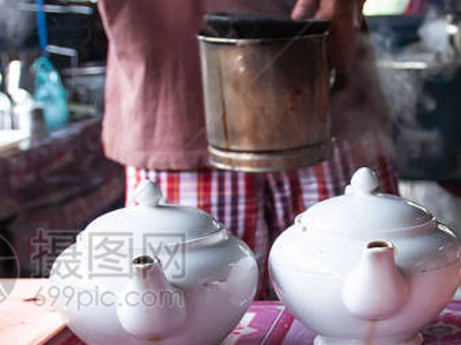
the depth at the white ceramic teapot at (155, 285)?
a: 55.0cm
b: 77.9cm
c: 38.8cm
d: 110.3cm
b
